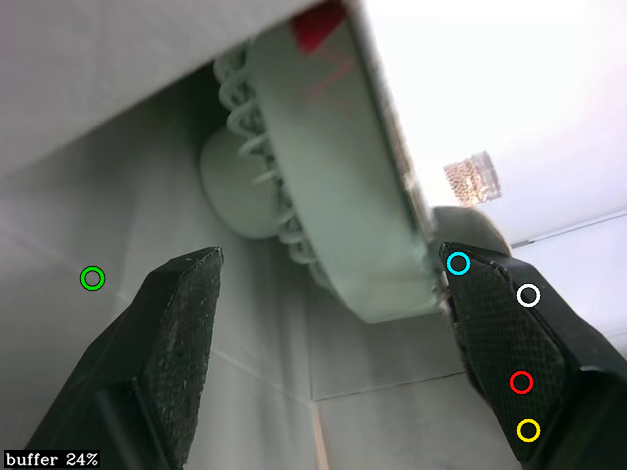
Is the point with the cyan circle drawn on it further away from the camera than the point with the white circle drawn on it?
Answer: Yes
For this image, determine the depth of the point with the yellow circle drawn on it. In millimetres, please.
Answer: About 65 mm
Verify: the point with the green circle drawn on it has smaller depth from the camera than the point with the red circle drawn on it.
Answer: No
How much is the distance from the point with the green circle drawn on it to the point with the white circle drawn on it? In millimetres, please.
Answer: About 99 mm
